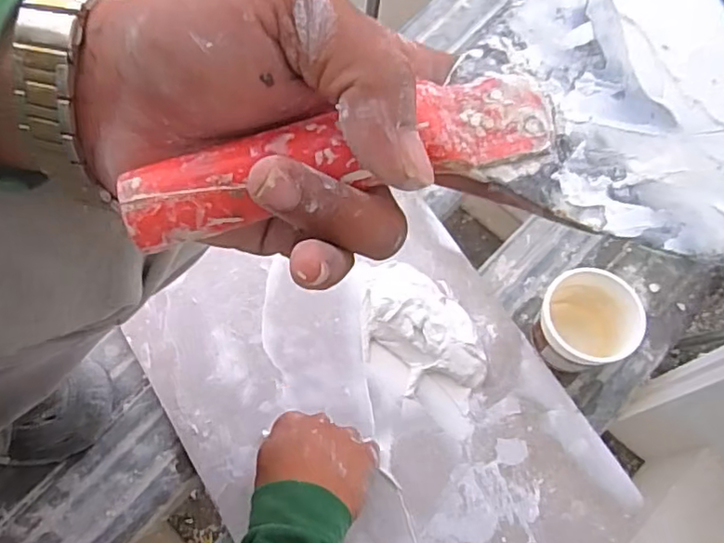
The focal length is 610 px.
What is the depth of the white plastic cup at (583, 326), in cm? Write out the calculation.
Edge pixels: (533, 327), (646, 326)
True span ≈ 11.2 cm
Apparent span = √((646 − 533)² + (327 − 326)²) = 113 px
Distance from the camera = focal length × true span / apparent span = 610 × 11.2 / 113 = 60.5 cm
